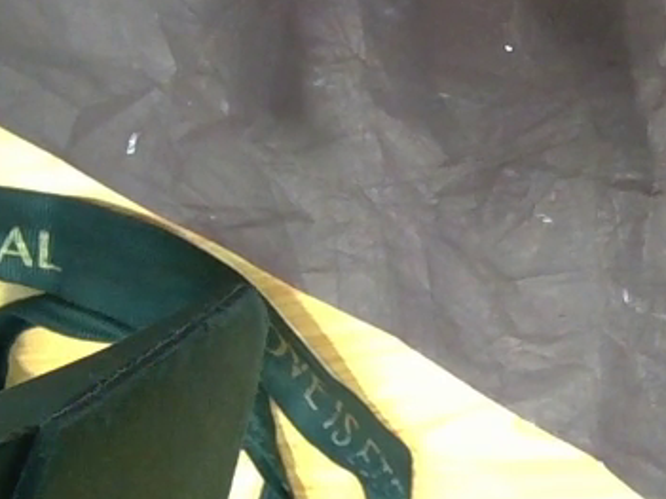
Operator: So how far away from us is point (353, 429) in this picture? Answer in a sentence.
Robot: Point (353, 429) sits 221mm from the camera.
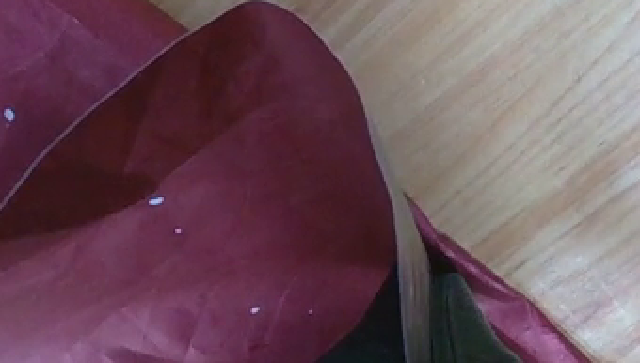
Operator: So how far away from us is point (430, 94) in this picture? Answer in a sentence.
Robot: Point (430, 94) sits 136mm from the camera.
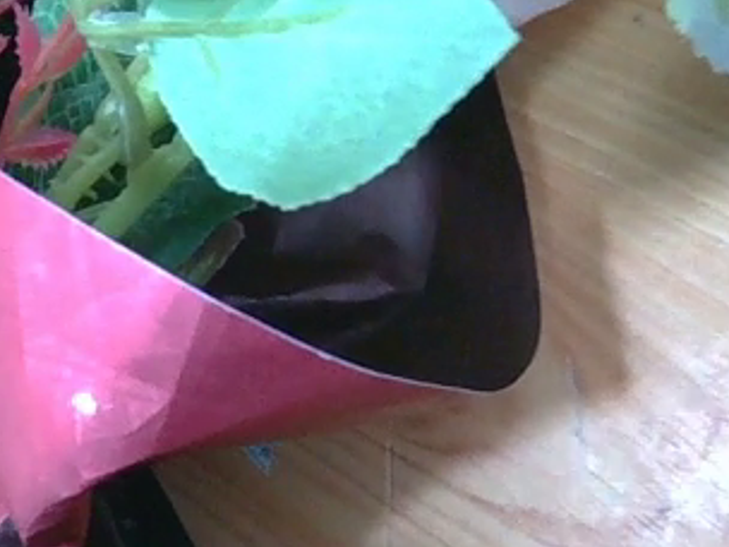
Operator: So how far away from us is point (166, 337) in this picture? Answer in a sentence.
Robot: Point (166, 337) sits 97mm from the camera.
